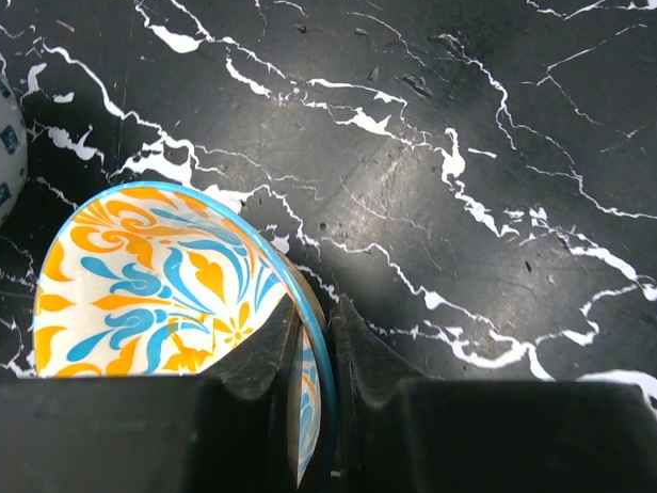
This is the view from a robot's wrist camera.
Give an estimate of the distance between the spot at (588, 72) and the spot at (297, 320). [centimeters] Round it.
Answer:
Estimated: 15 cm.
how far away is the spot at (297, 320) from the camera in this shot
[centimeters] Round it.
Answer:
That's 12 cm.
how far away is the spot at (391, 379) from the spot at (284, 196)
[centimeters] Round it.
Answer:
Looks like 12 cm.
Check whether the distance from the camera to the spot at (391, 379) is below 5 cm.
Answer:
No.
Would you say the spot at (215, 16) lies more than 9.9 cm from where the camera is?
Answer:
Yes.
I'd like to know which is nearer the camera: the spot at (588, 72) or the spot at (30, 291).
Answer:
Going with the spot at (588, 72).
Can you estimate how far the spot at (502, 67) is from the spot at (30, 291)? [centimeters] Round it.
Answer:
24 cm or so.
